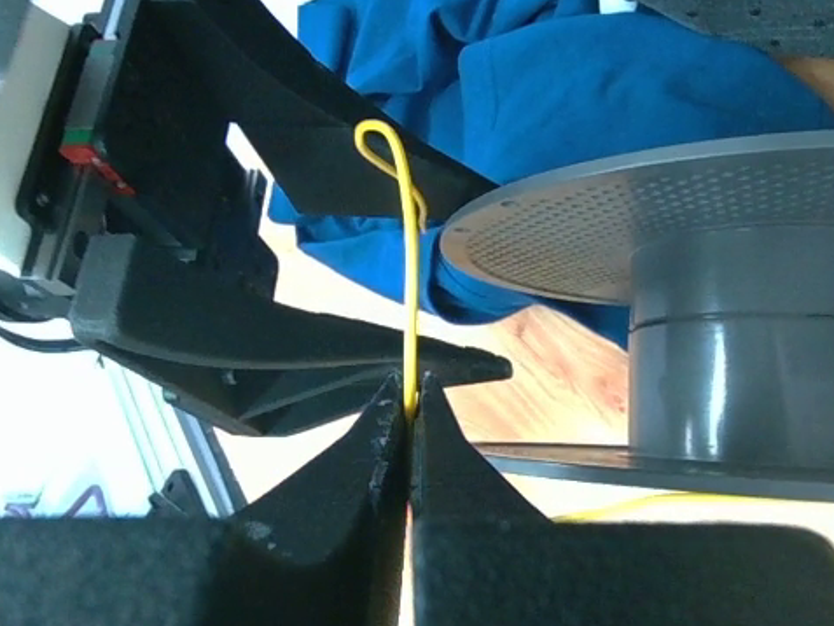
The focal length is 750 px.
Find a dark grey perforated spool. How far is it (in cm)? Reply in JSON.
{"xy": [773, 245], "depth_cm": 18.9}
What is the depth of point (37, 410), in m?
0.781
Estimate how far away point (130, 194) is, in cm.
17.2
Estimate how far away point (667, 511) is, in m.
0.346
